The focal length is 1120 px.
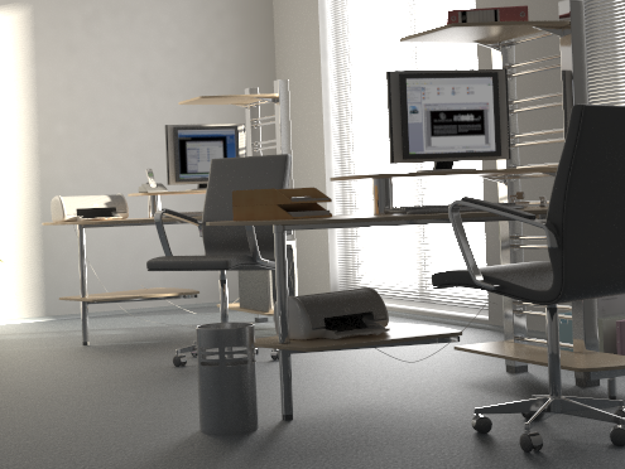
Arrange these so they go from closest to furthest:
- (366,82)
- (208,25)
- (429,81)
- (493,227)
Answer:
(429,81), (493,227), (366,82), (208,25)

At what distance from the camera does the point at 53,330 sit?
7.47 meters

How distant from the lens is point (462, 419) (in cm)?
399

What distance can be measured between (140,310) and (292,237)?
197cm

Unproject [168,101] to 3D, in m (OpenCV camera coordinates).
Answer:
(-1.12, -1.03, 8.63)

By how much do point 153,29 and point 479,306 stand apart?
3452mm

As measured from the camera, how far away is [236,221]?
421 cm

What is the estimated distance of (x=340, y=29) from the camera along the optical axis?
820 cm

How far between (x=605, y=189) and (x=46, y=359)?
11.8 feet

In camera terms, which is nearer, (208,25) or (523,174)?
(523,174)

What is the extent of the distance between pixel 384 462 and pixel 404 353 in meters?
2.33

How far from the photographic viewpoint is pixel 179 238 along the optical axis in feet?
28.5

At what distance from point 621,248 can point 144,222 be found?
365 cm

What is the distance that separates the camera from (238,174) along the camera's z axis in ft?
19.5

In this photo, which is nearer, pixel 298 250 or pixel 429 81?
pixel 429 81

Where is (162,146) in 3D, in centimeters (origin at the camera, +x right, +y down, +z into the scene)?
(-116, -68, 861)

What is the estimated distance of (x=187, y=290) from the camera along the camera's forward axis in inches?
269

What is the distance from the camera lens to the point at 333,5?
27.4 ft

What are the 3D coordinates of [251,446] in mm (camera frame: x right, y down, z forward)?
(-199, 695, 3682)

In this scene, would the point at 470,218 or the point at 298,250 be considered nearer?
the point at 470,218

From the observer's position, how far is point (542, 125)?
604 cm

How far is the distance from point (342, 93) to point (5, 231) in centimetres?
267

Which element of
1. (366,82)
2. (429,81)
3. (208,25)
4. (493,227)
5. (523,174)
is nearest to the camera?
(429,81)
